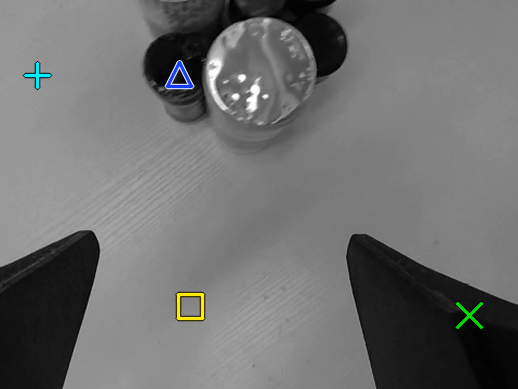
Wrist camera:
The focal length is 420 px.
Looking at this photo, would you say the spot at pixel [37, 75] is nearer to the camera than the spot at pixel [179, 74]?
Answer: No
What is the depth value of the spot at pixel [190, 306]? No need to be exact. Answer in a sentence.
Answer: The spot at pixel [190, 306] appears at a camera distance of 14 inches.
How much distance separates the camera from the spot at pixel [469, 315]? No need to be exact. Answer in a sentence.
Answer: The camera is separated from the spot at pixel [469, 315] by 3 inches.
